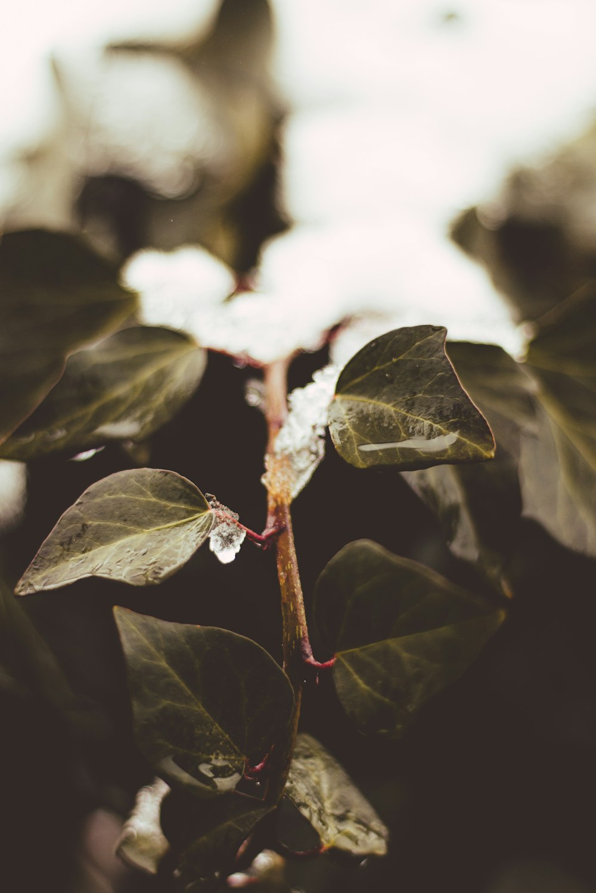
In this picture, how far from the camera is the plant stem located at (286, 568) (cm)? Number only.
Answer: 15.9
